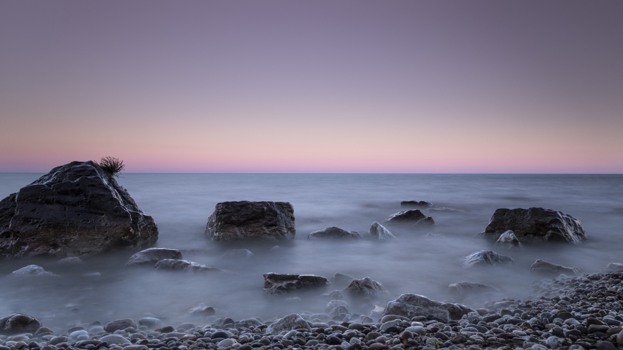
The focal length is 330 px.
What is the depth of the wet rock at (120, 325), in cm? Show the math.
Endpoints: (103, 328), (135, 324)
True size ≈ 37.2 cm
Size in the image = √((135 - 103)² + (328 - 324)²) = 32 px
Depth = focal length × true size / size in the image = 330 × 37.2 / 32 = 383.6 cm
